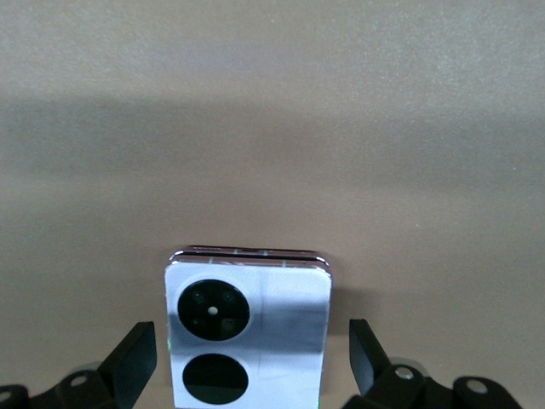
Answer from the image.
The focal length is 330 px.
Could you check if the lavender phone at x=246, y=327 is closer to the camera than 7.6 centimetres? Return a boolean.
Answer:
false
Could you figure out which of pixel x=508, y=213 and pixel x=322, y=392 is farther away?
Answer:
pixel x=322, y=392
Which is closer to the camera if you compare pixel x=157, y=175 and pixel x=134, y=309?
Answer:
pixel x=157, y=175
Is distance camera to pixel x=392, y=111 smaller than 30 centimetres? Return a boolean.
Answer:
true
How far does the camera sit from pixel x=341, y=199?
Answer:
14.4 centimetres
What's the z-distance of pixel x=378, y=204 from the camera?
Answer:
14.4 centimetres
